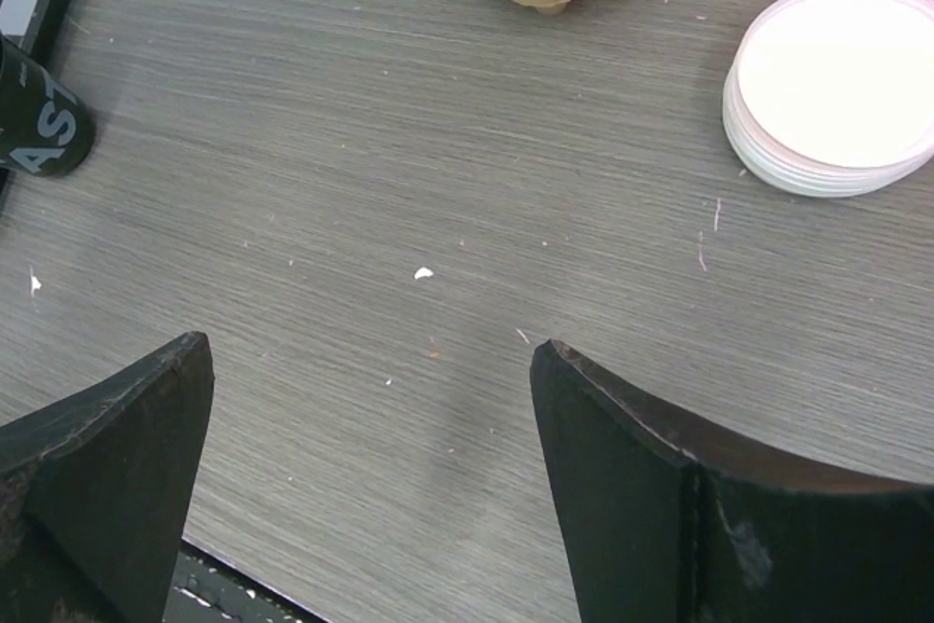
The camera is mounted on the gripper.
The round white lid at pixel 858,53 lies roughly 27 centimeters from the fingertips.
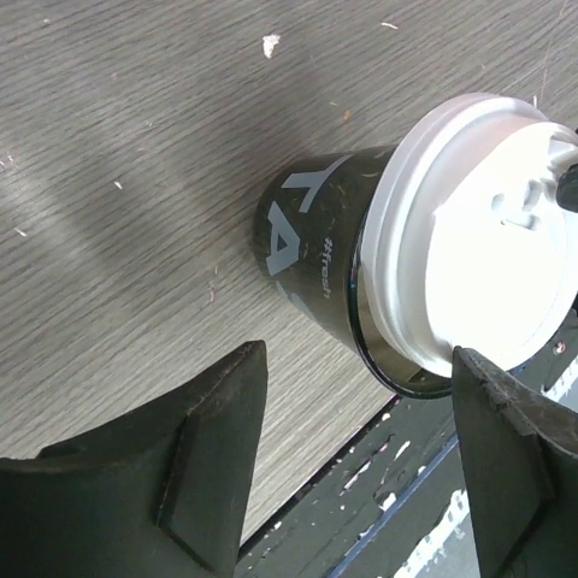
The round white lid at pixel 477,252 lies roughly 4 centimeters from the fingertips.
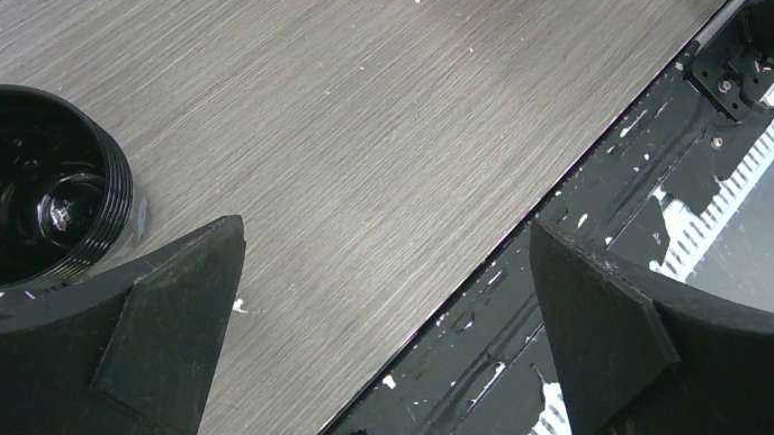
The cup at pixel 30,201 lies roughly 24 centimeters from the fingertips.
